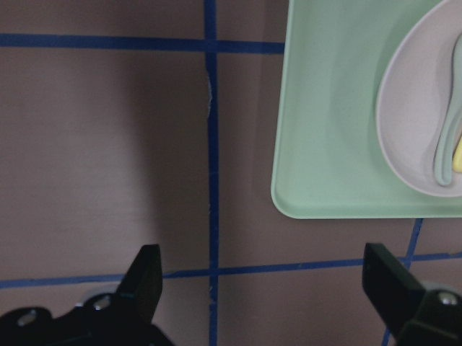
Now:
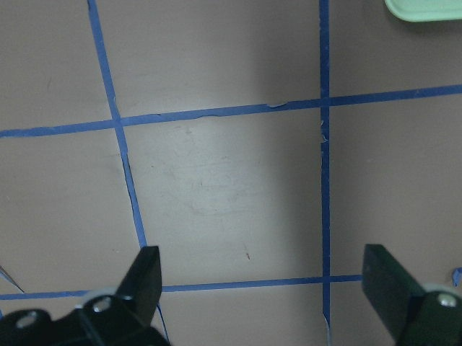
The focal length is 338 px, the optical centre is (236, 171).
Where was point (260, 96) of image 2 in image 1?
hidden
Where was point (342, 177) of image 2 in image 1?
[228, 332]
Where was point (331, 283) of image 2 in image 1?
out of view
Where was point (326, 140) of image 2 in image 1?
[214, 303]
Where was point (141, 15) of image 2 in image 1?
[10, 188]
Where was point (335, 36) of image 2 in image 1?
[225, 218]
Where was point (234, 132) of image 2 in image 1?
hidden
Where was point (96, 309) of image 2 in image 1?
on the gripper
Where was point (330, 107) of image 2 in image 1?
[219, 276]
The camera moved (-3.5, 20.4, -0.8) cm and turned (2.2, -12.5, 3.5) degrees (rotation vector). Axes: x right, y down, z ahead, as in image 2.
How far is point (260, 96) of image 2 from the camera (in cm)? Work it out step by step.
Same point in image 1: hidden, so can't triangulate
Estimated depth ~ 37.8 cm
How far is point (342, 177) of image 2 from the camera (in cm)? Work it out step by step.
Same point in image 1: (228, 332)
Lens distortion: small
Corrected for the turn = (228, 332) rotated by (-2.2, 12.5, -3.5) degrees = (314, 350)
Shift in y = 350 - 177 = 173 px
Pixels from centre = 350 - 171 = 179 px
Depth = (focal length * move down - pixels from centre * move ahead) / shift = (338 * 20.4 - 179 * (-0.8)) / 173 = (6895.2 - (-143.2)) / 173 = 7038.4 / 173 = 40.7 cm
